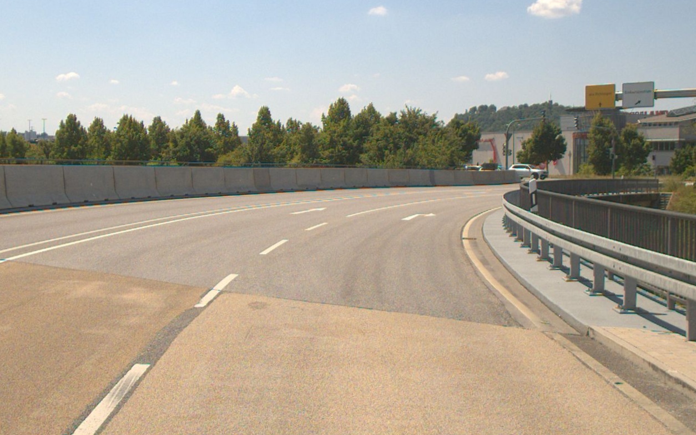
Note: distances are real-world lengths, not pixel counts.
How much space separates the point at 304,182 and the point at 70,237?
1305 inches

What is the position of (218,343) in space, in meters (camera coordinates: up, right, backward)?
(-1.06, -1.15, -7.92)

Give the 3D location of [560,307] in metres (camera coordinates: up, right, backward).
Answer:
(-0.97, 2.39, -10.35)

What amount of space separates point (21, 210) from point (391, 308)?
16.5 metres

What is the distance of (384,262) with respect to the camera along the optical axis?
1531 centimetres

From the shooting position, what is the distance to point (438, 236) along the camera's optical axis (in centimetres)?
2162

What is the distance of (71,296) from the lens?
10217 mm

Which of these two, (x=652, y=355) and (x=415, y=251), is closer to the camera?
(x=652, y=355)

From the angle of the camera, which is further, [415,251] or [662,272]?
[415,251]

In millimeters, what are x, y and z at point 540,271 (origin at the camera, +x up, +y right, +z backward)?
(-756, 2843, -13513)

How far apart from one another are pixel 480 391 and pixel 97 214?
764 inches

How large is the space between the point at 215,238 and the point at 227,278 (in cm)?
635

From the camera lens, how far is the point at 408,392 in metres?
6.47

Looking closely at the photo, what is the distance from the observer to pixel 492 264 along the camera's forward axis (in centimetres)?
1543

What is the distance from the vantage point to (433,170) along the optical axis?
68.9m

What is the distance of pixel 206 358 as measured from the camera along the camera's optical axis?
23.9ft

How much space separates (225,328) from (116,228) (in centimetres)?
1183

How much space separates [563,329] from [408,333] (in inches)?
70.0

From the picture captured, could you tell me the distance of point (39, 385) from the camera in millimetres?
6217

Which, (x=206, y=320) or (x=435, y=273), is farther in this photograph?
(x=435, y=273)

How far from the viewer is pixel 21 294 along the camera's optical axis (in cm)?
1020

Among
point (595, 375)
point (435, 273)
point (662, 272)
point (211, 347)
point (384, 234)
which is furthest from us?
point (384, 234)

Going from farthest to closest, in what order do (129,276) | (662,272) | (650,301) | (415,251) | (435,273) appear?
(415,251) → (435,273) → (129,276) → (650,301) → (662,272)
